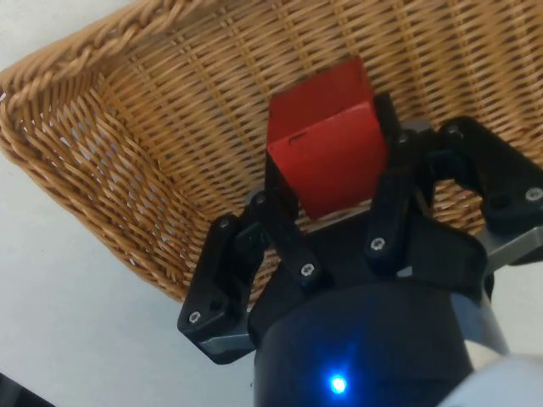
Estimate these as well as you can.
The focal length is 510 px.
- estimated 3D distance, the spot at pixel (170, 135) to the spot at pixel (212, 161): 3 centimetres
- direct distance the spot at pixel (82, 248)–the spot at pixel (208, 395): 23 centimetres
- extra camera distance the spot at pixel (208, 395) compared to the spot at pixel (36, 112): 29 centimetres
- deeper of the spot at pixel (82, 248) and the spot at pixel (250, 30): The spot at pixel (82, 248)
